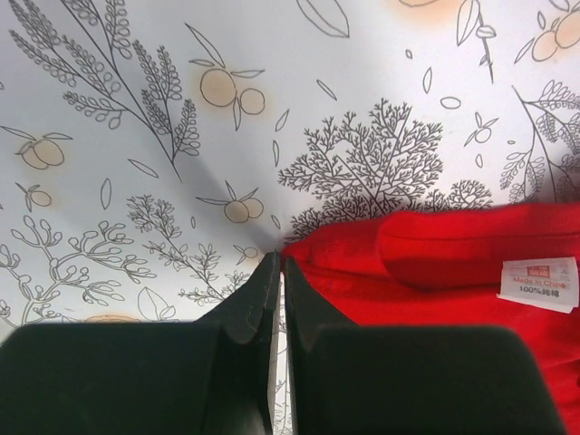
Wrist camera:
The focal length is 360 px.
Q1. Is there a white label in view?
A1. yes

